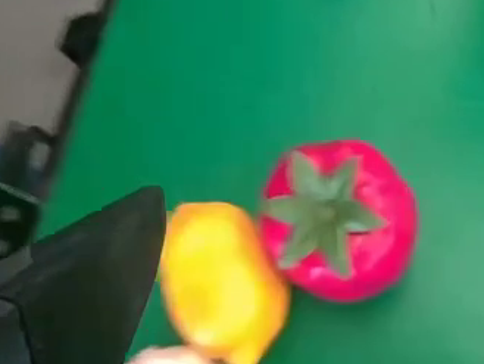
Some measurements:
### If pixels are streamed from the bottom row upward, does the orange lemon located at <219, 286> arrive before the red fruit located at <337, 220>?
Yes

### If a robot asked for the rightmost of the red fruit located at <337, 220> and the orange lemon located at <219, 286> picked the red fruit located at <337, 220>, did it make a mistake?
No

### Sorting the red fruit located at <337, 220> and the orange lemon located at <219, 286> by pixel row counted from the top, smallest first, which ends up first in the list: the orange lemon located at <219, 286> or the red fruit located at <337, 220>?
The red fruit

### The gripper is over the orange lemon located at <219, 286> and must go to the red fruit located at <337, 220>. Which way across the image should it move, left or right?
Right

